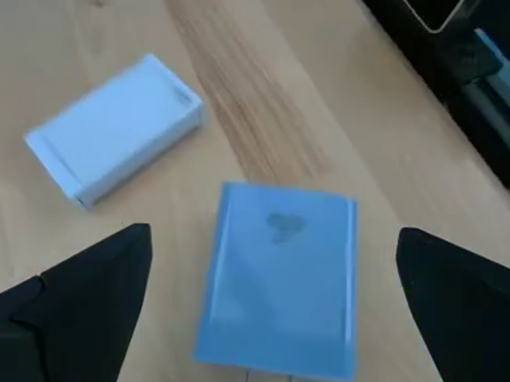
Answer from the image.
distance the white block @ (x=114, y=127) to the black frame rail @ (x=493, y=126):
15.5 cm.
